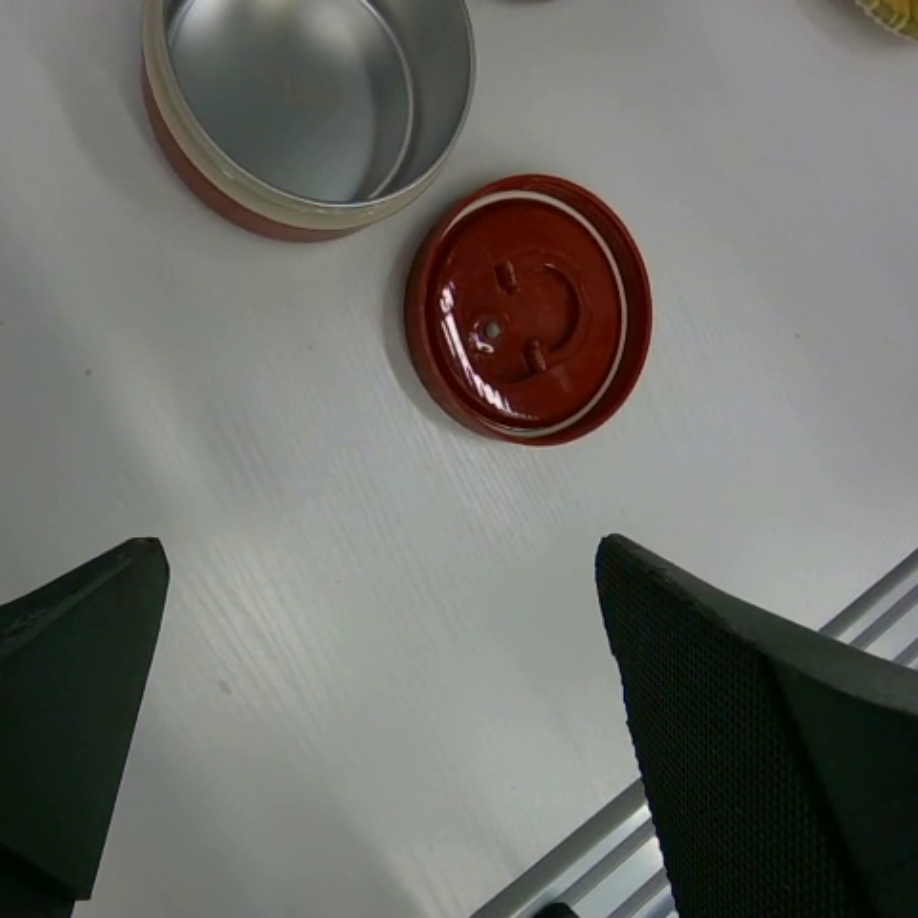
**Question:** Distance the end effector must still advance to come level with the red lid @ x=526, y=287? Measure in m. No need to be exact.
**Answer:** 0.19m

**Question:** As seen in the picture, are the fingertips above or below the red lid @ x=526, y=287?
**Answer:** below

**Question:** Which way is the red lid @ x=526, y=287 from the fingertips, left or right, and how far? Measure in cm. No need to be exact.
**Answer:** 7cm to the right

